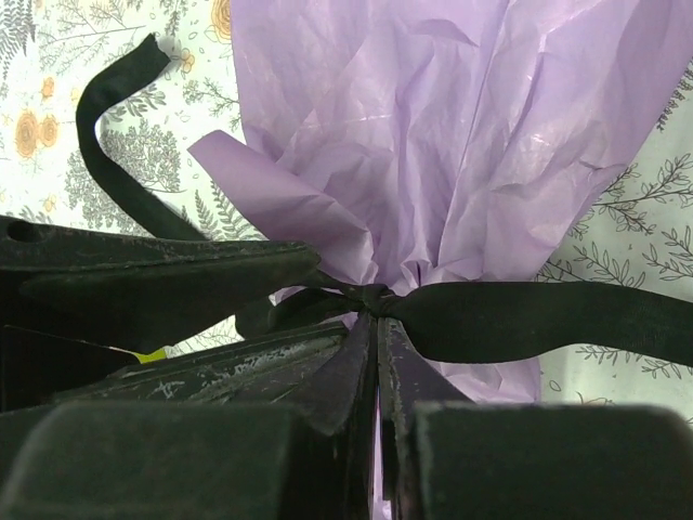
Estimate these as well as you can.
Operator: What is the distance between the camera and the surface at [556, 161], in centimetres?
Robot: The camera is 15.5cm from the surface at [556, 161].
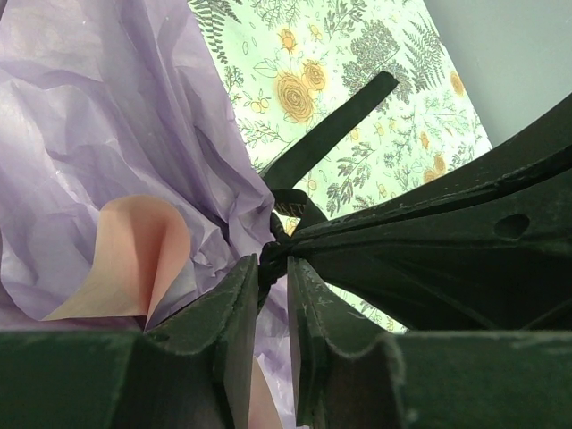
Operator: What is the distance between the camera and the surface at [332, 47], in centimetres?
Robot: The camera is 38.2cm from the surface at [332, 47].
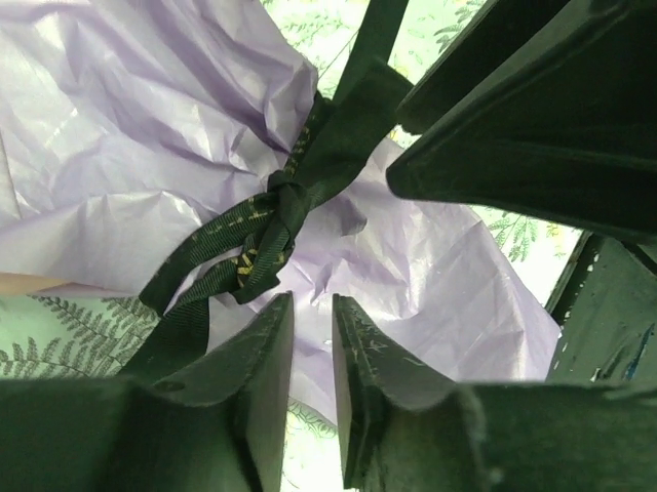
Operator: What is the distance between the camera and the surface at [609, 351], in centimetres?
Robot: The camera is 29.3cm from the surface at [609, 351].
